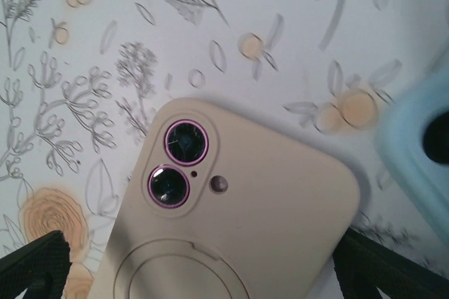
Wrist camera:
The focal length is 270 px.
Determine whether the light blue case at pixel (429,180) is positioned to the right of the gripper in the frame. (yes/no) yes
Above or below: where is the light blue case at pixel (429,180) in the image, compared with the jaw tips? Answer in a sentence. In the image, the light blue case at pixel (429,180) is above the jaw tips.
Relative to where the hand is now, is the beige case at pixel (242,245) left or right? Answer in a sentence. In the photo, the beige case at pixel (242,245) is found to the right of the gripper.
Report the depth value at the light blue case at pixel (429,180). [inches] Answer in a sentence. The light blue case at pixel (429,180) sits 3.0 inches from the camera.
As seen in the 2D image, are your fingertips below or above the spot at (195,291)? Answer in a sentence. The fingertips appear above the spot at (195,291) in the 2D image.
